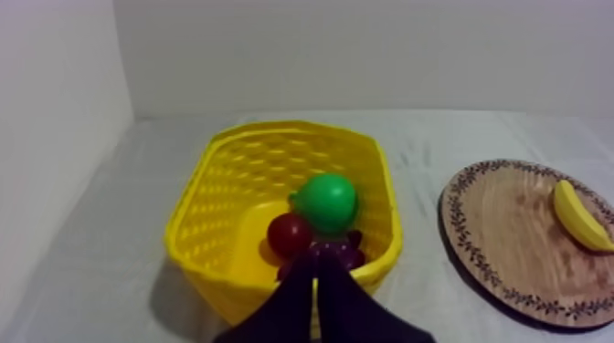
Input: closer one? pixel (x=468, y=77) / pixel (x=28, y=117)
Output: Pixel (x=28, y=117).
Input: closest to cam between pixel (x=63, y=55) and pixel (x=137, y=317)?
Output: Pixel (x=137, y=317).
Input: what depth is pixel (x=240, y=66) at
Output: 63.8 cm.
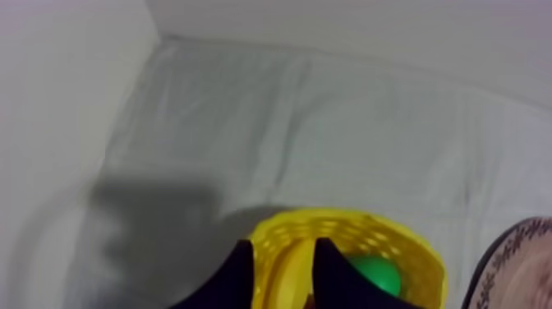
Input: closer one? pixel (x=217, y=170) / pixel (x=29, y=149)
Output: Pixel (x=29, y=149).
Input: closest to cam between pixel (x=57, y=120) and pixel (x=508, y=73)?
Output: Pixel (x=57, y=120).
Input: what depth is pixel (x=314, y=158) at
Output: 39.8 cm.
